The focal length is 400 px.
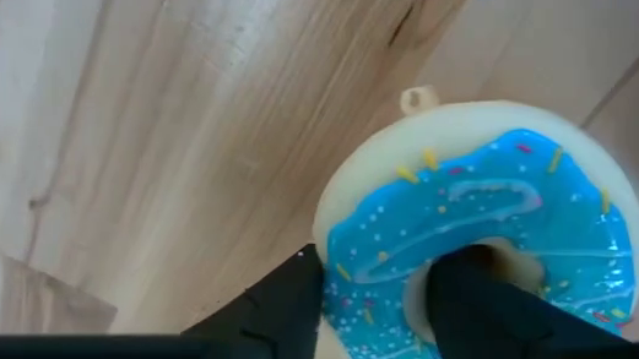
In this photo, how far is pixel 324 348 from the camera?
133 millimetres

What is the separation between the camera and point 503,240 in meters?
0.082

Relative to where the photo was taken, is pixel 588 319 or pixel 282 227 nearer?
pixel 588 319

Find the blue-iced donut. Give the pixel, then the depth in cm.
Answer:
[558, 224], 7.9 cm

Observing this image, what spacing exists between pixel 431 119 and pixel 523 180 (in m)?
0.022

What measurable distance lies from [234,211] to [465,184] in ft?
0.219

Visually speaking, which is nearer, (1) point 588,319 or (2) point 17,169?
(1) point 588,319

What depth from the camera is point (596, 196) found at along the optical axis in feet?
0.252

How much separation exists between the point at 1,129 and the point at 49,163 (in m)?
0.015

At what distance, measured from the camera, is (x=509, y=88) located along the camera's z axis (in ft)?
0.315

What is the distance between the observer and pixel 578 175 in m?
0.076

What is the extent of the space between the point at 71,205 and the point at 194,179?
4.0 cm

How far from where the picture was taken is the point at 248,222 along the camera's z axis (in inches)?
4.63

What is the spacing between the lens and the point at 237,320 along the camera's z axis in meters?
0.064

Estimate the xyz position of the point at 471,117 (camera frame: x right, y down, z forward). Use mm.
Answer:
(31, -13, 80)

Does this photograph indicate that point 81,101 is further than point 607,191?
Yes

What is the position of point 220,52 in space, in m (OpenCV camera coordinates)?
(-0.024, -0.031, 0.101)

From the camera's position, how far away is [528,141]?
0.076m
